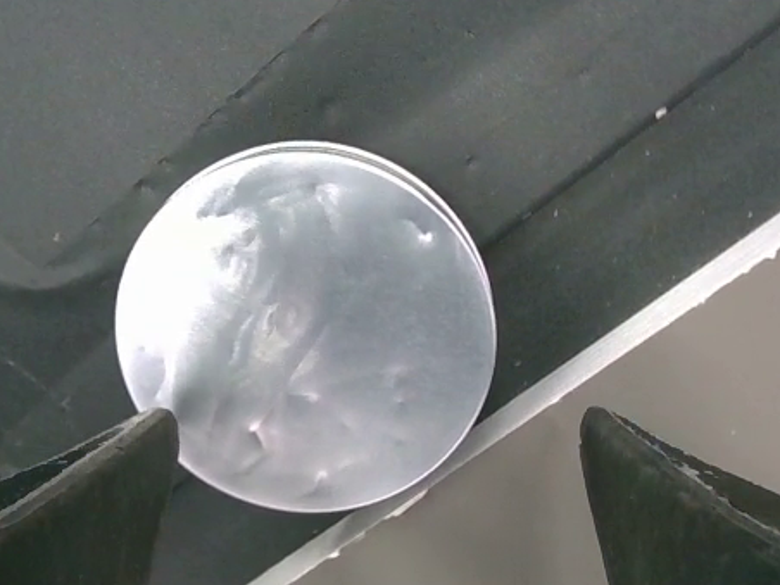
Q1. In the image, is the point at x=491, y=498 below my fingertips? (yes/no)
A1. Yes

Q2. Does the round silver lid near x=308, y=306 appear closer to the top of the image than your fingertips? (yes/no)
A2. Yes

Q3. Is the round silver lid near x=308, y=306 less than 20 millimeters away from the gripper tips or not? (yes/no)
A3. No

